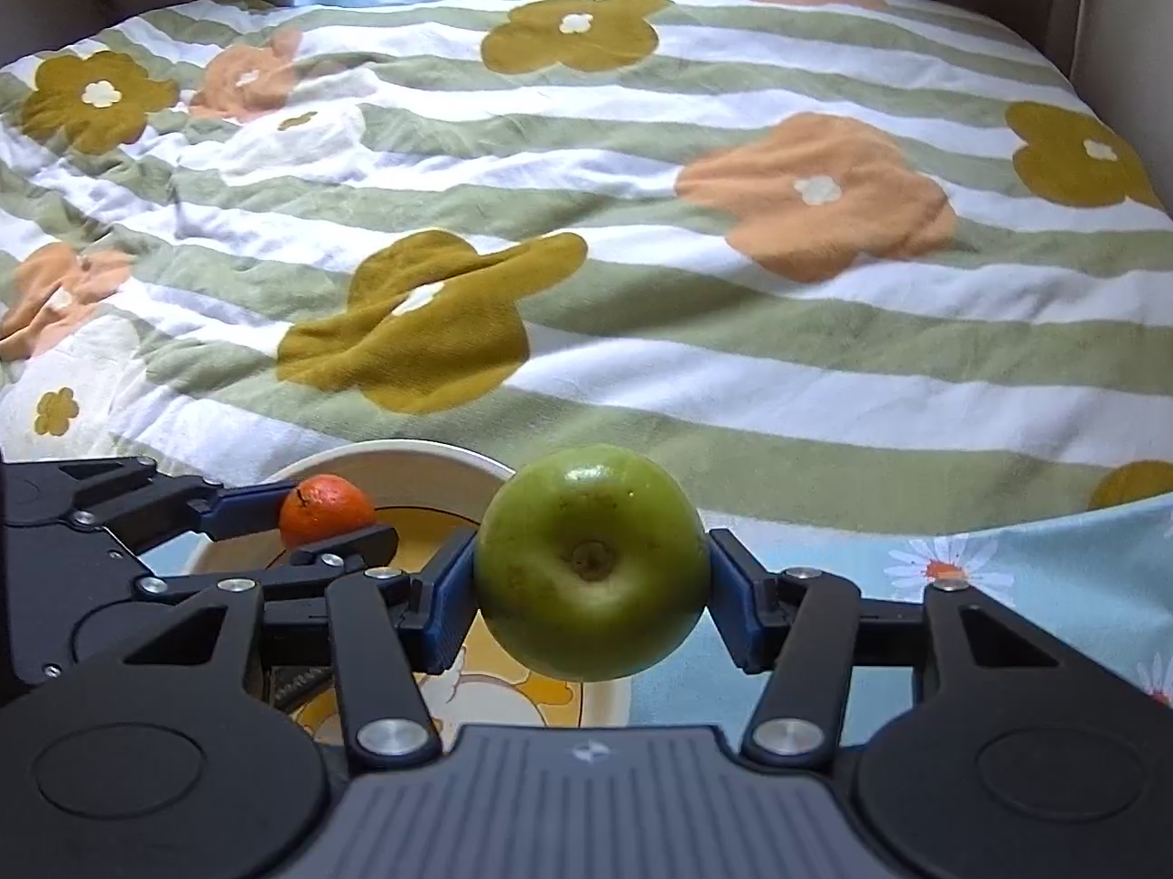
After flipping this image so left swaps with right, is the blue daisy-print cloth seen at (1122, 583) on the right or left?
Left
To set a sponge in the opposite half of the image from the part of the blue daisy-print cloth seen at (1122, 583), should the robot put it in the left or right half?
Left
